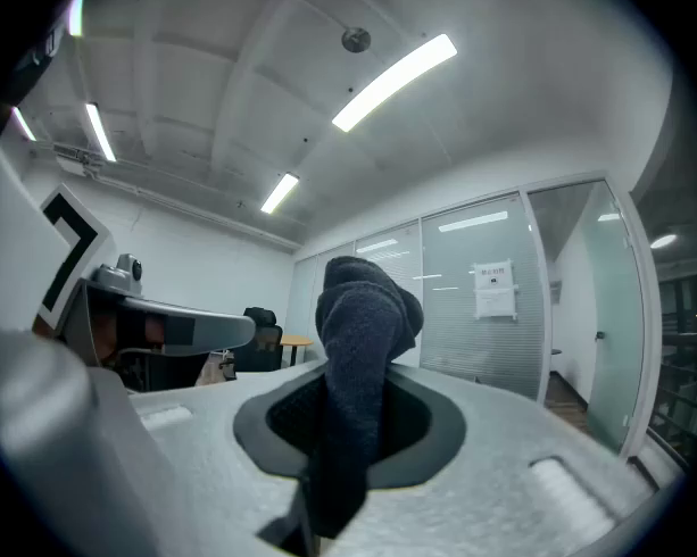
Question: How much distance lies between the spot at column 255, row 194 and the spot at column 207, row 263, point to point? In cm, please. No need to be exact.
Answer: 197 cm

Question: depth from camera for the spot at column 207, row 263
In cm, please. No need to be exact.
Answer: 317 cm

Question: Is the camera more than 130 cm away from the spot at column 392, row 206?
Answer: yes

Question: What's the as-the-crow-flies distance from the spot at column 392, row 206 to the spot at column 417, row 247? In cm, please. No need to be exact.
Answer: 85 cm

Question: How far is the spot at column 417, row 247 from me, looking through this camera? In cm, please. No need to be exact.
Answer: 202 cm

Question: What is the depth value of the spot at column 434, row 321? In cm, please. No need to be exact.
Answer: 167 cm

